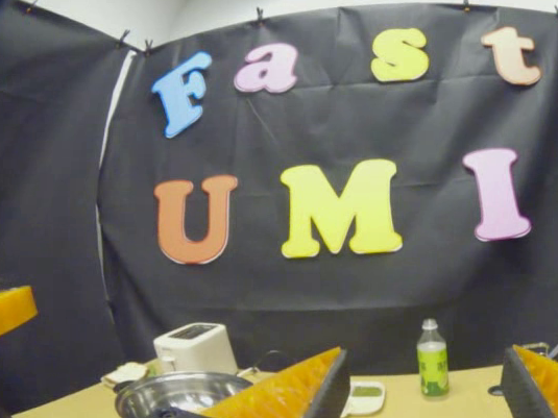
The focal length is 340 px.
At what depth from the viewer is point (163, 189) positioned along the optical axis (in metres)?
1.150

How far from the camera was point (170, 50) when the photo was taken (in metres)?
1.319

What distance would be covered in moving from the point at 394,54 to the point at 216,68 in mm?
674

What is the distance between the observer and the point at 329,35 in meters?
1.120

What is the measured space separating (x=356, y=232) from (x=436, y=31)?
89.6cm

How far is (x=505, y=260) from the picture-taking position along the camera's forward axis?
2.506ft

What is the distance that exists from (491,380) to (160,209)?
1.144 metres

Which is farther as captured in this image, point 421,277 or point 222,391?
point 421,277

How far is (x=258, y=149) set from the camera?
1.088 meters

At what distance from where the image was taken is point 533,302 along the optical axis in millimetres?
707

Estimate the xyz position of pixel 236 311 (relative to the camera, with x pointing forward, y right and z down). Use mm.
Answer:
(1008, -154, 347)

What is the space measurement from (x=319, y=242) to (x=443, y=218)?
372mm

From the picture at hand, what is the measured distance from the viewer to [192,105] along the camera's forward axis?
3.936 feet

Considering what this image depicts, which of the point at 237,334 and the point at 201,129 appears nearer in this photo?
the point at 237,334

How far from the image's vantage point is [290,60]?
3.674ft

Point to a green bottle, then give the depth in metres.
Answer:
[432, 372], 0.541 metres

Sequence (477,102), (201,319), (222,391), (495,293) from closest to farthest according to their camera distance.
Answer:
(222,391)
(495,293)
(477,102)
(201,319)

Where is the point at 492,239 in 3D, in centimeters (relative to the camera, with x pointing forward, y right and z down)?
(78.4, 58.4, 9.5)
